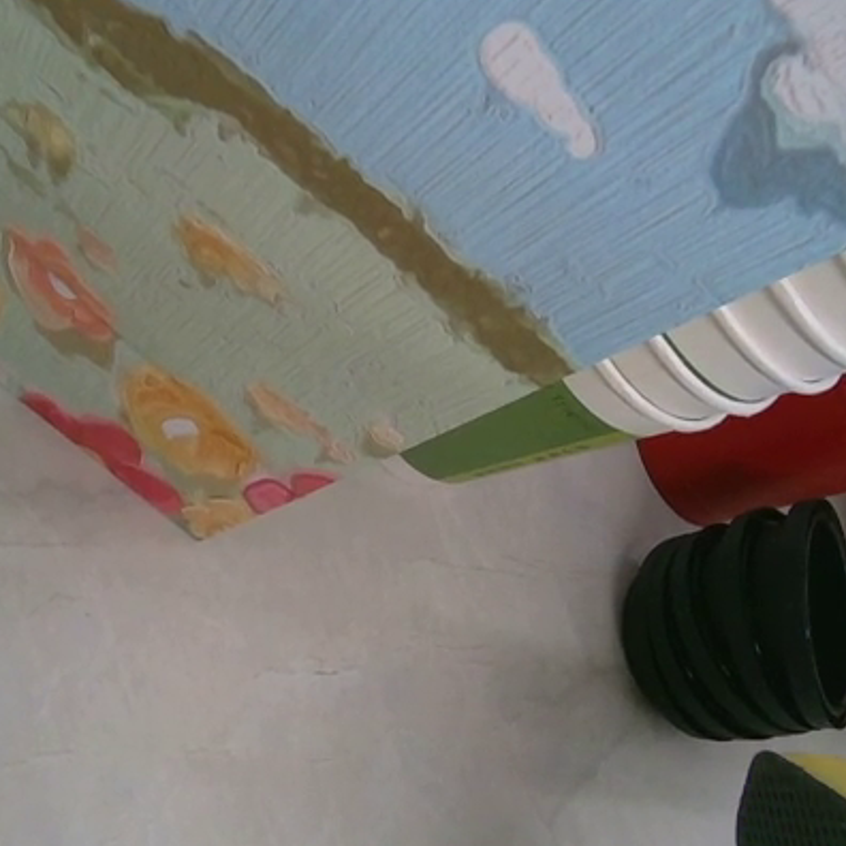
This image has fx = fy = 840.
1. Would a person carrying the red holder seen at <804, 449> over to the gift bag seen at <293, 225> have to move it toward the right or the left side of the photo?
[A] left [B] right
A
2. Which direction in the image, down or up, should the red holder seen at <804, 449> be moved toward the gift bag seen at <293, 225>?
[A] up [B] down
A
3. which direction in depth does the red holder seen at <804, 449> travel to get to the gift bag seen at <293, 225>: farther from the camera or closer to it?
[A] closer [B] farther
A
